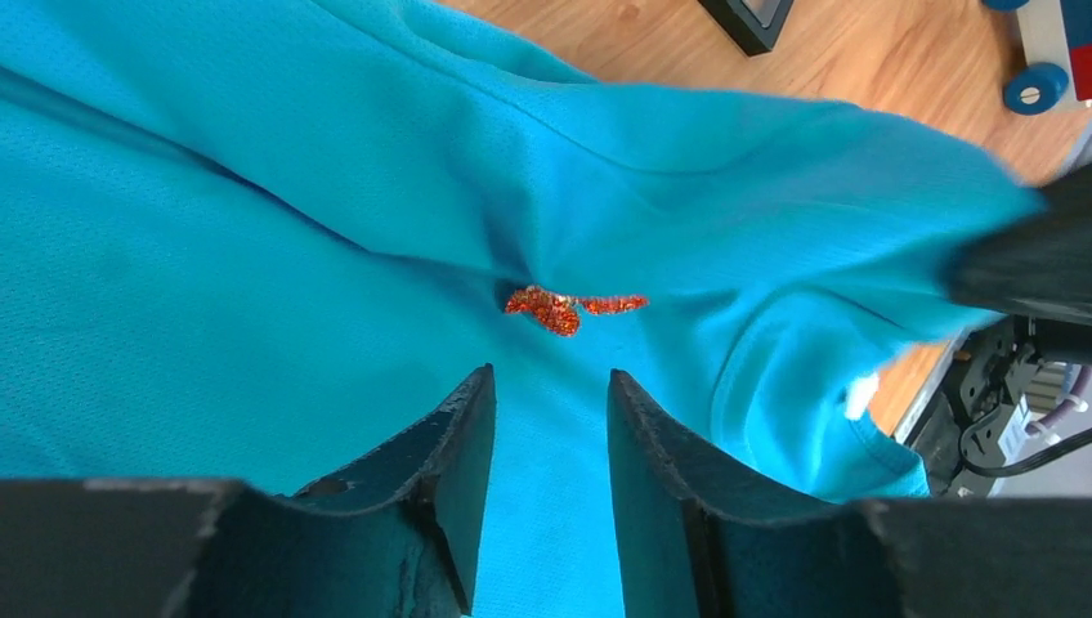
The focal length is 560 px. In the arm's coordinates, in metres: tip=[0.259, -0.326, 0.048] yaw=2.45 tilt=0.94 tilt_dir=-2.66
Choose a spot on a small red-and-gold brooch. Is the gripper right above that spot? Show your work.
Small red-and-gold brooch: pixel (563, 314)
Spot straight below the gripper: (498, 362)
Error right in the image ≈ 0.018 m
Error up in the image ≈ 0.015 m
Image right, in the arm's axes = (cos(yaw), sin(yaw)) = (cos(2.45), sin(2.45)) = (-0.770, 0.638)
Image up, in the arm's axes = (-sin(yaw), cos(yaw)) = (-0.638, -0.770)
Move = error right * image right + error up * image up = 0.018 * (-0.770, 0.638) + 0.015 * (-0.638, -0.770) = (-0.023, 0.000) m
Target = tip + move = (0.259, -0.326) + (-0.023, 0.000) = (0.236, -0.326) m
Distance to move = sqrt((-0.023)^2 + 0.000^2) = 0.023 m
Lined up (within 0.02 m)? 0.023 >= 0.02, so no
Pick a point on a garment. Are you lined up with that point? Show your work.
Garment: pixel (298, 168)
Spot straight below the gripper: (498, 362)
Error right in the image ≈ -0.061 m
Error up in the image ≈ 0.051 m
Image right, in the arm's axes = (cos(yaw), sin(yaw)) = (cos(2.45), sin(2.45)) = (-0.770, 0.638)
Image up, in the arm's axes = (-sin(yaw), cos(yaw)) = (-0.638, -0.770)
Move = error right * image right + error up * image up = -0.061 * (-0.770, 0.638) + 0.051 * (-0.638, -0.770) = (0.014, -0.078) m
Target = tip + move = (0.259, -0.326) + (0.014, -0.078) = (0.273, -0.404) m
Distance to move = sqrt(0.014^2 + (-0.078)^2) = 0.079 m
Lined up (within 0.02 m)? 0.079 >= 0.02, so no
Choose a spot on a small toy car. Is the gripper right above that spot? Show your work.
Small toy car: pixel (1052, 84)
Spot straight below the gripper: (498, 362)
Error right in the image ≈ 0.330 m
Error up in the image ≈ 0.145 m
Image right, in the arm's axes = (cos(yaw), sin(yaw)) = (cos(2.45), sin(2.45)) = (-0.770, 0.638)
Image up, in the arm's axes = (-sin(yaw), cos(yaw)) = (-0.638, -0.770)
Move = error right * image right + error up * image up = 0.330 * (-0.770, 0.638) + 0.145 * (-0.638, -0.770) = (-0.347, 0.099) m
Target = tip + move = (0.259, -0.326) + (-0.347, 0.099) = (-0.088, -0.227) m
Distance to move = sqrt((-0.347)^2 + 0.099^2) = 0.361 m
Lined up (within 0.02 m)? 0.361 >= 0.02, so no
